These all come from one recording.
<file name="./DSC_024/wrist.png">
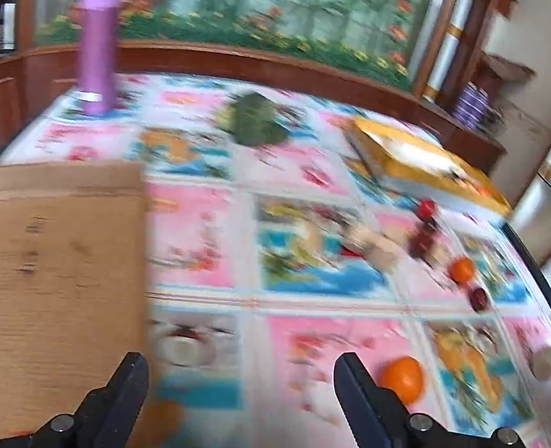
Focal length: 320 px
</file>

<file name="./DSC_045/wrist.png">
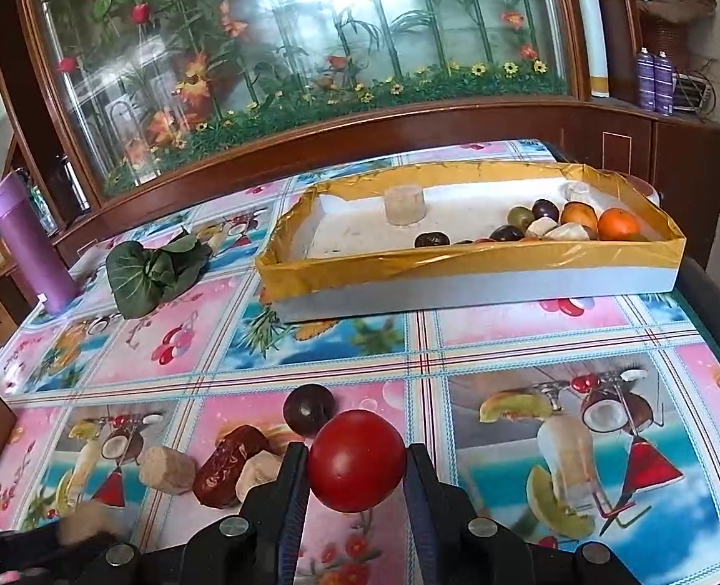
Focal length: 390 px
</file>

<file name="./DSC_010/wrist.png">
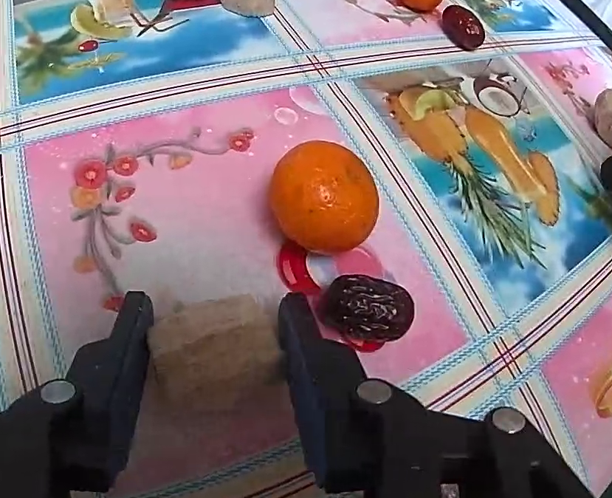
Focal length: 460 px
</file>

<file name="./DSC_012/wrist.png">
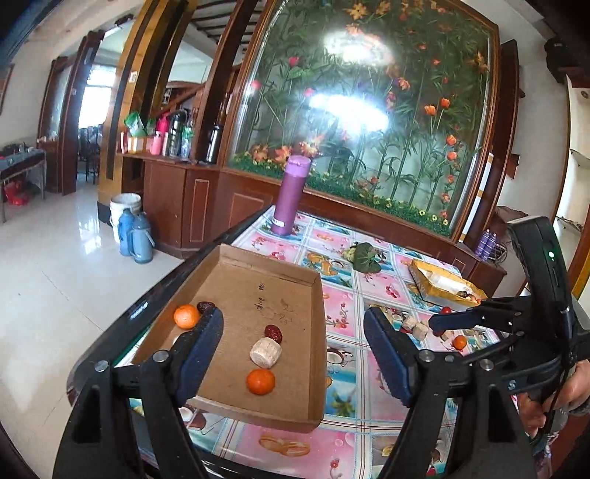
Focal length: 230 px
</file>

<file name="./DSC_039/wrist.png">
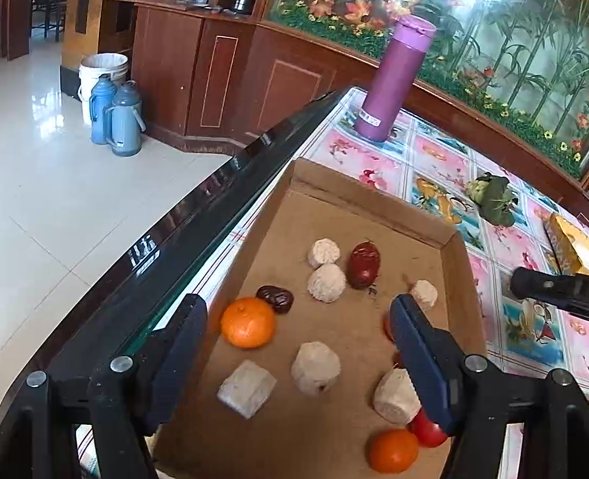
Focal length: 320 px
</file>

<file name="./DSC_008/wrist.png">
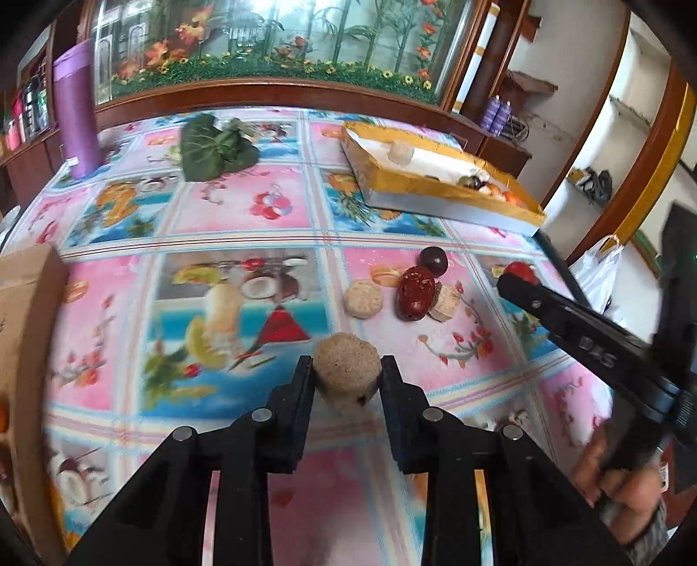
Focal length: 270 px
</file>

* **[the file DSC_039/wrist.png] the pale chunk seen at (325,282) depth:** 24.5 centimetres.
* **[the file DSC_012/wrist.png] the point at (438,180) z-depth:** 136.6 centimetres.
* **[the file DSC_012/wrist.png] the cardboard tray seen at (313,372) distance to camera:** 25.9 centimetres.
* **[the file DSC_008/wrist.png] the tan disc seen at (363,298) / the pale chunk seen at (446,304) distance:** 6.2 centimetres.
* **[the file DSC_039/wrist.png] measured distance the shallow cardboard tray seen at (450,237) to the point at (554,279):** 15.3 centimetres.
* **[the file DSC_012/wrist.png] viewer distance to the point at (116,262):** 134.2 centimetres.
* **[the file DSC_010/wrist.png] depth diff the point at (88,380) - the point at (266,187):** -8.0 centimetres.
